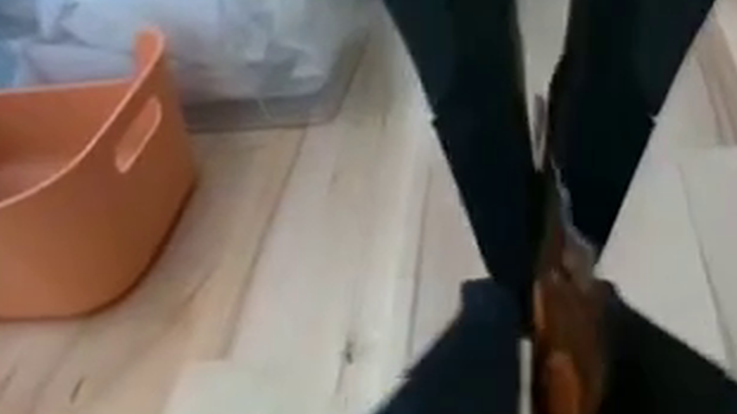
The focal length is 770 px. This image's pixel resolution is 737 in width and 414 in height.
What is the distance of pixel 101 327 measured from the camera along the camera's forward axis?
1.227 ft

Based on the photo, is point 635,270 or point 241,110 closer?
point 635,270

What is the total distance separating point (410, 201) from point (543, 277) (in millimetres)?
288

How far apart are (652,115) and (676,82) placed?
0.35 m

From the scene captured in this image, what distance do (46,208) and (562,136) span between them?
28.3cm

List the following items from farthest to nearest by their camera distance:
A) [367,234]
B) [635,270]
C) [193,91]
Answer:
[193,91]
[367,234]
[635,270]

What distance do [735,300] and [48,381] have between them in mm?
293

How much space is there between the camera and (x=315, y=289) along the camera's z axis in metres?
0.36

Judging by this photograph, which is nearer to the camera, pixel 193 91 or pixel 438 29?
pixel 438 29

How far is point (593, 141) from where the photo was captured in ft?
0.30

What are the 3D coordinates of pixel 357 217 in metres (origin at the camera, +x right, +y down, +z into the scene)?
(-0.004, 0.005, 0.387)

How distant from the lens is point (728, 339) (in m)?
0.28

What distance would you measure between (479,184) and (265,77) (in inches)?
14.48

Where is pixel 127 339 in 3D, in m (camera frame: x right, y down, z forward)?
(-0.107, 0.059, 0.363)

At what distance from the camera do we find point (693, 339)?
0.28 metres

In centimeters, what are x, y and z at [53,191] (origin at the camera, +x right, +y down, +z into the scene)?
(-12.5, -0.6, 32.7)

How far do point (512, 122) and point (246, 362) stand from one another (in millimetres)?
263

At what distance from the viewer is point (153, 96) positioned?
0.39 m

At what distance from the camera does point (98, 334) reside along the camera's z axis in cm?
37.0

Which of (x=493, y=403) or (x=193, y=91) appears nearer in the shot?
(x=493, y=403)

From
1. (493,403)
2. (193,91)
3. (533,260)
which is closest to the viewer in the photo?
(493,403)

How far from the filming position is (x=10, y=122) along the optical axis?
1.540 feet

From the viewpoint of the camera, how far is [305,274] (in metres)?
0.37
